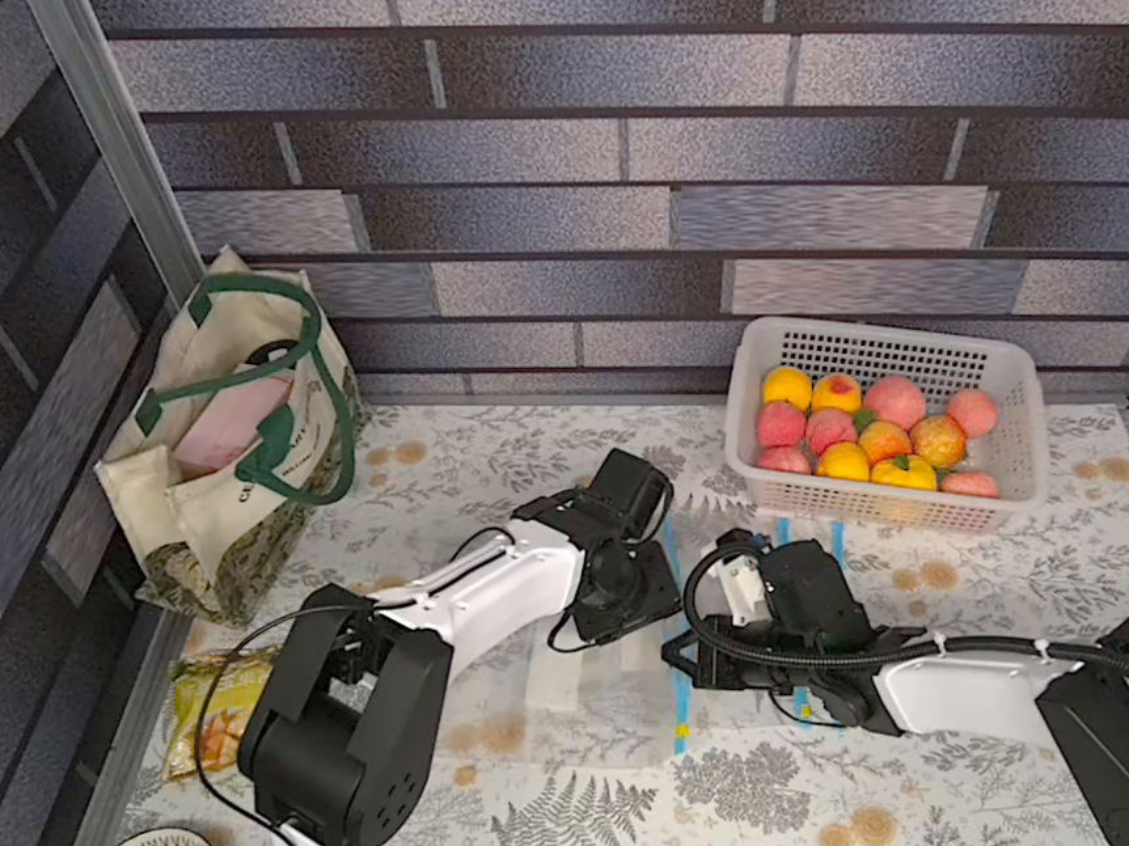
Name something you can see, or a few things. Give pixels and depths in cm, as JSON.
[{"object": "white plastic mesh basket", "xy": [833, 422], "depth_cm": 112.7}, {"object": "clear zip-top bag blue zipper", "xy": [629, 675], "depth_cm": 97.7}, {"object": "canvas tote bag green handles", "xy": [249, 434], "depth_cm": 91.7}]
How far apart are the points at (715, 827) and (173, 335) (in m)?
0.741
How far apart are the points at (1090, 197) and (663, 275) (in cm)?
48.6
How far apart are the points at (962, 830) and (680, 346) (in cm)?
65.4
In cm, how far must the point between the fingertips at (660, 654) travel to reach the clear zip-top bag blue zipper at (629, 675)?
6.2
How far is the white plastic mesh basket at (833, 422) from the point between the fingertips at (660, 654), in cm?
37.3
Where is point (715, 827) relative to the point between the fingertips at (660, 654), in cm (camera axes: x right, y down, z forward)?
5.1, 15.3, -4.6
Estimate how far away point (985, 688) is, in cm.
60.4
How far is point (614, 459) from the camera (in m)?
0.800
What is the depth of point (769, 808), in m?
0.899
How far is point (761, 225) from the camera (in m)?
1.082
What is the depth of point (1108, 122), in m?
0.993
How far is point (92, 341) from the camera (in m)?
0.951
